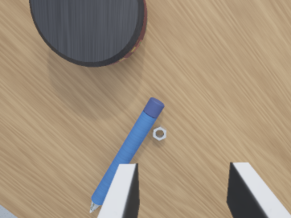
Query: How far apart sideways are the gripper tips and the marker near x=128, y=149, and in what direction?
a: left 4.5 centimetres
b: right 4.5 centimetres
Result: a
Query: How far apart sideways are the gripper tips and the can near x=88, y=11, and in what direction?
a: left 6.4 centimetres
b: right 6.4 centimetres
Result: a
Query: How far apart sideways are the gripper tips and the nut near x=156, y=135, and in what direction?
Result: left 1.8 centimetres
Query: Which one, up or down in the camera frame, makes the tool point straight at the can near x=88, y=11?
a: down
b: up
Result: b
Query: If the hand keeps moving straight where it points, how far until the fingertips are level with the marker near x=128, y=149?
a: 2.8 centimetres
b: 6.4 centimetres
c: 9.7 centimetres
d: 4.2 centimetres
Result: c
Query: How far ahead, along the approach direction, is the can near x=88, y=11 from the gripper fingers?
a: 2.5 centimetres
b: 4.4 centimetres
c: 1.5 centimetres
d: 7.7 centimetres
Result: d
Query: Along the gripper's pointing direction, how far is the fingertip plane from the nut near x=156, y=135?
a: 4.9 centimetres
b: 10.7 centimetres
Result: b
